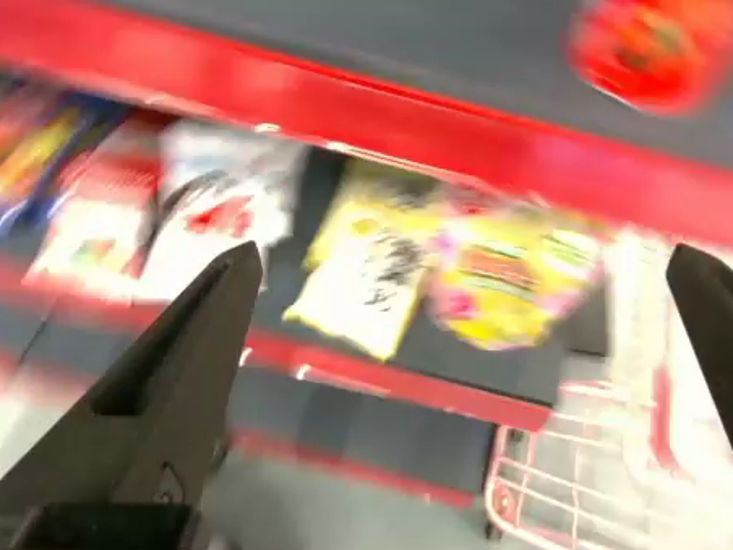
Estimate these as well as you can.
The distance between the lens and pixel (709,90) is 25.9 centimeters.
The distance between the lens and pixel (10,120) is 71.9 centimeters.
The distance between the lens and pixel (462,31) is 26.8 centimeters.
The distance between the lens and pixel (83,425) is 7.8 centimeters.
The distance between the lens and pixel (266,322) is 64.2 centimeters.
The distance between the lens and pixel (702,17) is 21.2 centimeters.
